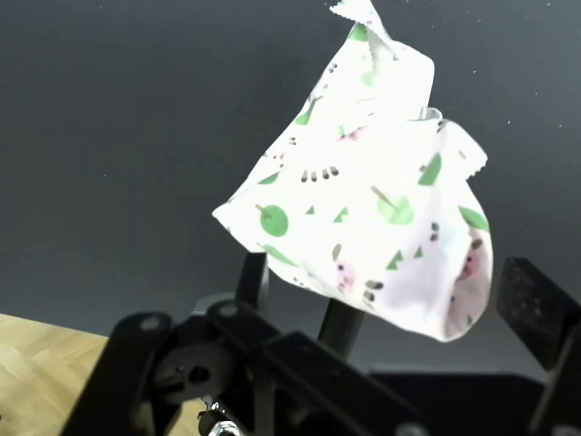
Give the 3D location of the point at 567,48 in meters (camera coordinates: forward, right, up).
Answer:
(0.361, 0.229, 0.140)

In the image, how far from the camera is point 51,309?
1.640 feet

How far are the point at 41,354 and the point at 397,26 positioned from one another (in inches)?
70.47

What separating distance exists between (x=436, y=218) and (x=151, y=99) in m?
0.313

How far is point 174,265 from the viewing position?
467 millimetres

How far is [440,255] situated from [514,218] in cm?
31.5

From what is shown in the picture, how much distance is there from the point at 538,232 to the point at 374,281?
34.2 cm

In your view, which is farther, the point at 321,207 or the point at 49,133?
the point at 49,133

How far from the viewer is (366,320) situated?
485 millimetres

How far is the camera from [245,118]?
399 mm

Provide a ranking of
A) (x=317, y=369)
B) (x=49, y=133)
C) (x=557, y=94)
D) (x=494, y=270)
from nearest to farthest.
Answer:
(x=317, y=369) < (x=557, y=94) < (x=49, y=133) < (x=494, y=270)

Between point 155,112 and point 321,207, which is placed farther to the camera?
point 155,112

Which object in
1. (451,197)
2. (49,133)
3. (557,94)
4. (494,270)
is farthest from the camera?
(494,270)

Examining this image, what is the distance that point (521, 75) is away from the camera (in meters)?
0.372

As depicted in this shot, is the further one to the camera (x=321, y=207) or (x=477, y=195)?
(x=477, y=195)

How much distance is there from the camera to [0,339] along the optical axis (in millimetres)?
1654

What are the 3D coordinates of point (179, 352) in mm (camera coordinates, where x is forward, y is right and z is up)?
(109, -27, -33)

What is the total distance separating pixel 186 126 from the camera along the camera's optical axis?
0.404 metres

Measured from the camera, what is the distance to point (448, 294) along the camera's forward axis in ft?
0.520

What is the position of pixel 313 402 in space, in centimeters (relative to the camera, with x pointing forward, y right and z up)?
(7.9, 0.4, -3.3)

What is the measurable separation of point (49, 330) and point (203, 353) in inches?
70.47

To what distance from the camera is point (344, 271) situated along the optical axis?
0.170 m

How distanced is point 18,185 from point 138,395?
0.427 metres
